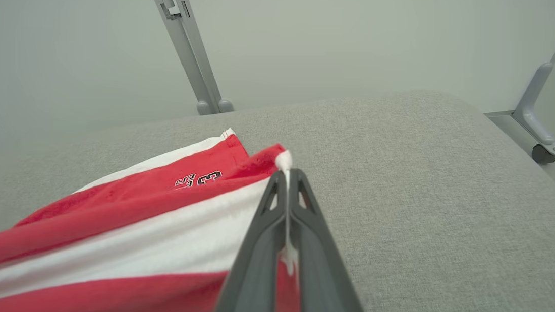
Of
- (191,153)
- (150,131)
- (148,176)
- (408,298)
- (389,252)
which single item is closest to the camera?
(408,298)

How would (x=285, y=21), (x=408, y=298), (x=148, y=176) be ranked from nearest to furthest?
(x=408, y=298)
(x=148, y=176)
(x=285, y=21)

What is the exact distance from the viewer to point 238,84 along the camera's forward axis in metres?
0.717

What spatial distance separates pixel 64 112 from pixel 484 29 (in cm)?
123.1

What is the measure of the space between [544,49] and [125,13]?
1.099 metres

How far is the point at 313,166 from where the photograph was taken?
0.321 meters

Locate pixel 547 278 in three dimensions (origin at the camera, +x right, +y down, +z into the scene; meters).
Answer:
(0.235, 0.107, 0.202)

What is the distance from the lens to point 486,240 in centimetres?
23.2

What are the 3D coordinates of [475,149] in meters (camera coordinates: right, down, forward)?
(0.260, -0.008, 0.320)

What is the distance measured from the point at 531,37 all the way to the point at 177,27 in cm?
91.5

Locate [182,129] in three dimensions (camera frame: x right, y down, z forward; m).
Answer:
(-0.163, -0.046, 0.431)

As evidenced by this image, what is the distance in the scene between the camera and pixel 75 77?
0.707 m

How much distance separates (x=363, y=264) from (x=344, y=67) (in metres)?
0.575

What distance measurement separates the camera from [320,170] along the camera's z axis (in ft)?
1.037

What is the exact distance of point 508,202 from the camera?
25.9 centimetres

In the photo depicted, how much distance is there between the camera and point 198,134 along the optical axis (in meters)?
0.409

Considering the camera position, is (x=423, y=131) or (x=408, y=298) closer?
(x=408, y=298)

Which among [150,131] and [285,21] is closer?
[150,131]

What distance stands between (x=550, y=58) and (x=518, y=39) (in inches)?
5.61

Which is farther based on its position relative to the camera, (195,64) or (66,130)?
(66,130)

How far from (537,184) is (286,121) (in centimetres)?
32.6

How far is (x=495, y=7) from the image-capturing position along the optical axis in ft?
1.882

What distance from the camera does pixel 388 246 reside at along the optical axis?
0.238 m
